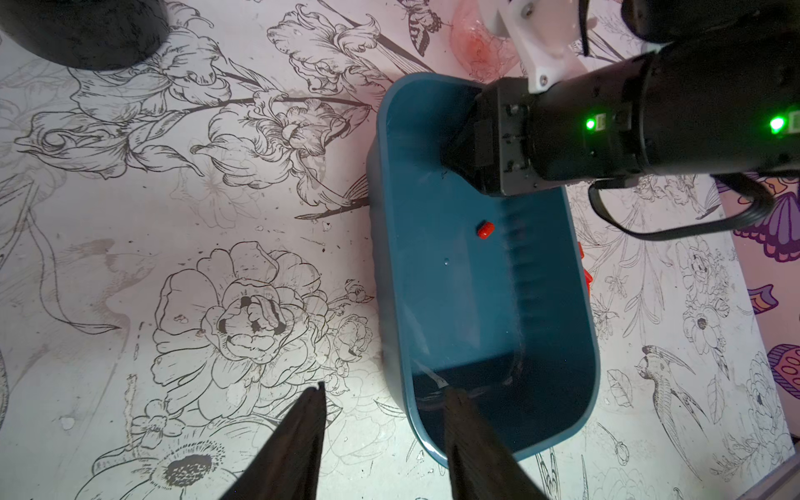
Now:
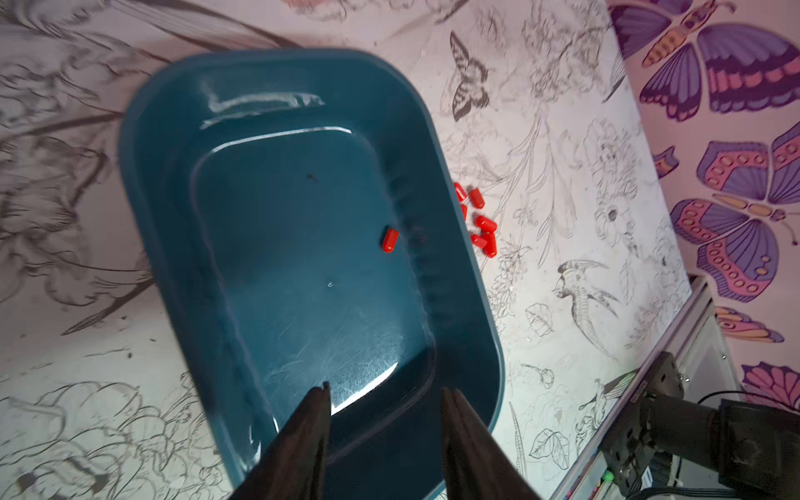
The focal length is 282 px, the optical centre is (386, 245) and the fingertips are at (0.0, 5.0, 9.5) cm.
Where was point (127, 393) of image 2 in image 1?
[314, 275]
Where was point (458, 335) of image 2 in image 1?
[553, 343]
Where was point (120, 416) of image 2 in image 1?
[305, 288]
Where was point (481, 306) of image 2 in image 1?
[586, 320]
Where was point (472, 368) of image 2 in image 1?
[565, 377]
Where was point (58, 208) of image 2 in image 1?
[318, 143]
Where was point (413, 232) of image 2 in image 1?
[518, 241]
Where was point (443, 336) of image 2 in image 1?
[532, 346]
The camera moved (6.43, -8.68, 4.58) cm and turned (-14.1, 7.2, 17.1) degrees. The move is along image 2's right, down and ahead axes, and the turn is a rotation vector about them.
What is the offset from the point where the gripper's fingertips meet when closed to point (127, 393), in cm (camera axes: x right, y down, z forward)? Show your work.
Match in image 1: (314, 275)
Lens distortion: small
Without the rotation = (314, 275) rotated by (14.1, -7.2, -17.1) degrees = (278, 232)
Shift in y = 232 - 393 = -161 px
Pixels from centre = 232 - 245 = -13 px
Depth = (focal length * move down - pixels from centre * move ahead) / shift = (282 * (-8.68) - (-13) * 4.58) / (-161) = (-2447.76 - (-59.54)) / (-161) = -2388.22 / (-161) = 14.8 cm
Right of the camera: about -13.6 cm
Down from the camera: about 7.3 cm
Offset = (right, down, depth) - fingertips = (-13.6, 7.3, 14.8) - (0.0, 5.0, 9.5) = (-13.6, 2.3, 5.3) cm
Between the fingers? no
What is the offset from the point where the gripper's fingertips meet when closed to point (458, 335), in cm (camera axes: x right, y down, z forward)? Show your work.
Match in image 1: (553, 343)
Lens distortion: small
Without the rotation = (553, 343) rotated by (14.1, -7.2, -17.1) degrees = (514, 225)
Shift in y = 225 - 335 = -110 px
Pixels from centre = 225 - 245 = -20 px
Depth = (focal length * move down - pixels from centre * move ahead) / shift = (282 * (-8.68) - (-20) * 4.58) / (-110) = (-2447.76 - (-91.6)) / (-110) = -2356.16 / (-110) = 21.4 cm
Right of the camera: about 5.6 cm
Down from the camera: about 6.4 cm
Offset = (right, down, depth) - fingertips = (5.6, 6.4, 21.4) - (0.0, 5.0, 9.5) = (5.6, 1.4, 11.9) cm
Between the fingers? no
